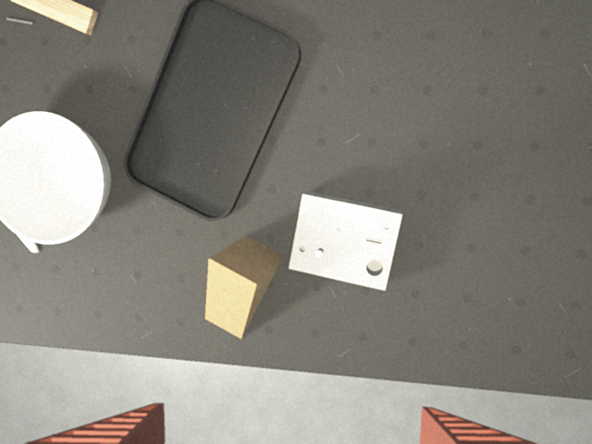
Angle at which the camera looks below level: 77°
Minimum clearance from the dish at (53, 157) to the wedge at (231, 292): 15 centimeters
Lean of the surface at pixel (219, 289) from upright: 43°
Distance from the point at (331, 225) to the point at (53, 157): 35 centimeters
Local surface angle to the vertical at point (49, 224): 25°
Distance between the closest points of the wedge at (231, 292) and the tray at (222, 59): 3 centimeters
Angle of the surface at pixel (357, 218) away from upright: 90°
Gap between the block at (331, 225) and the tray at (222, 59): 7 centimeters
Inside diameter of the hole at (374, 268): 2 centimeters
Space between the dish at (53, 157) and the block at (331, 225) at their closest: 21 centimeters
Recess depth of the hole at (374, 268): 2 centimeters
